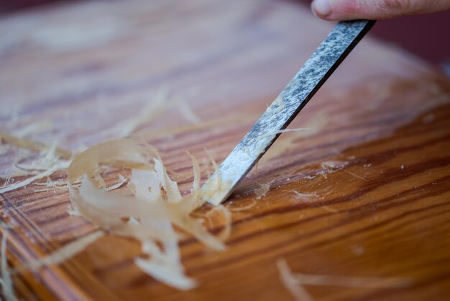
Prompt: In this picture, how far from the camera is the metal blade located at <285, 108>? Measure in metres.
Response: About 0.331 m.

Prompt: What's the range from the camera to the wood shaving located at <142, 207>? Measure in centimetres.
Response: About 30.1 cm.

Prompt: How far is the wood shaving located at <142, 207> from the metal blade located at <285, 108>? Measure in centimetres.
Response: About 7.7 cm.

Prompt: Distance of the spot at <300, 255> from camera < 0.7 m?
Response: Yes.

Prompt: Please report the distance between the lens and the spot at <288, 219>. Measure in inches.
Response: About 12.3 in.

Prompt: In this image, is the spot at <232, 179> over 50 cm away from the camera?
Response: No.

